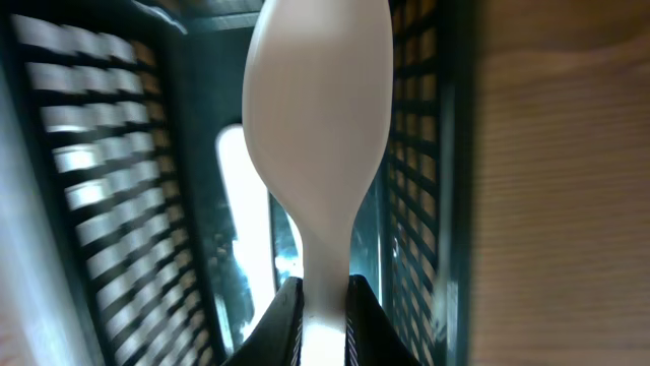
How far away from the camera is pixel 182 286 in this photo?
16.3cm

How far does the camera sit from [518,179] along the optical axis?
0.177m

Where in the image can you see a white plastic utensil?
(320, 113)

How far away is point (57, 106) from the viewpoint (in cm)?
10.1

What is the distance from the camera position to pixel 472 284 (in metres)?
0.194

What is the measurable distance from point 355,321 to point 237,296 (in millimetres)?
134

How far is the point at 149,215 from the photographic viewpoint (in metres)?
0.142

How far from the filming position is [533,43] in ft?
0.524

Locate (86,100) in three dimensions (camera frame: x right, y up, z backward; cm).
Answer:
(-8.0, 2.8, -11.2)

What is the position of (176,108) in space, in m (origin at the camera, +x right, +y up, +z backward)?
(-0.071, 0.035, -0.159)

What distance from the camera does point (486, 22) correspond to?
0.517 feet

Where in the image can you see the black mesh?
(421, 204)

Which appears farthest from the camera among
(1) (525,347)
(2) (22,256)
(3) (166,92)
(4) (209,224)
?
(1) (525,347)

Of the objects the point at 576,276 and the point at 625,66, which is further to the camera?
the point at 576,276

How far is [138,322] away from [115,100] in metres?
0.089

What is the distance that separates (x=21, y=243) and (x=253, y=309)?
0.121 m

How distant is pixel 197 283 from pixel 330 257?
116mm

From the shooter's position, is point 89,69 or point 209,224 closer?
point 89,69

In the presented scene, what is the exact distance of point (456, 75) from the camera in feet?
0.538
